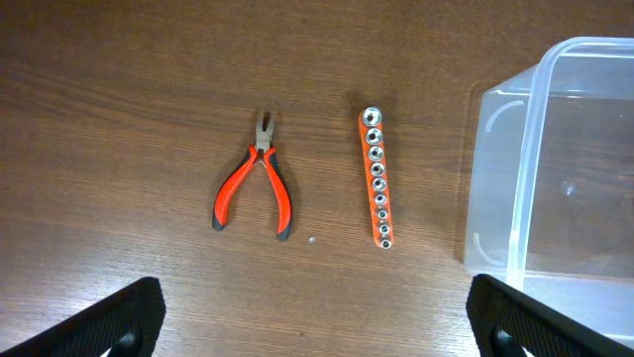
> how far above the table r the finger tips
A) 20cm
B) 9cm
A)
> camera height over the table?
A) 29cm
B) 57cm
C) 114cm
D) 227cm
A)
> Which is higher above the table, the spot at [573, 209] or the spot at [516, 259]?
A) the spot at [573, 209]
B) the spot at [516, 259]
B)
